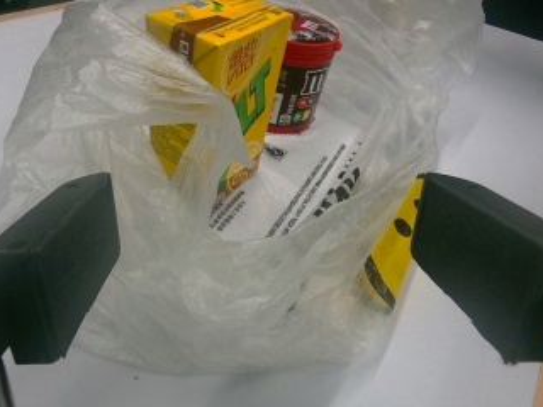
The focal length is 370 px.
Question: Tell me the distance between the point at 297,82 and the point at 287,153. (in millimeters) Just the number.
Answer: 52

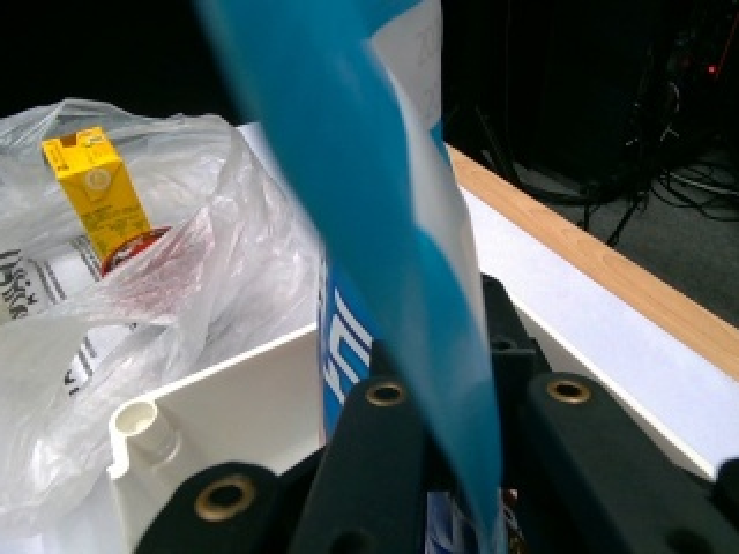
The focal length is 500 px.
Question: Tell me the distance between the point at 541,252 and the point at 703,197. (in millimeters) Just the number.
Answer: 1548

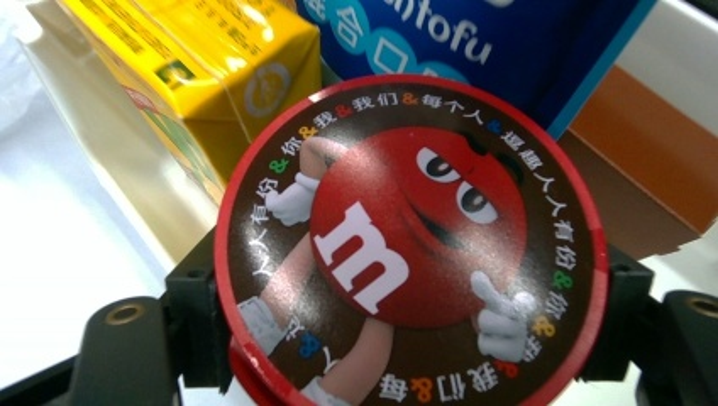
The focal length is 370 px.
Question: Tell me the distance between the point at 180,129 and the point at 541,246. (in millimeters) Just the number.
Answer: 84

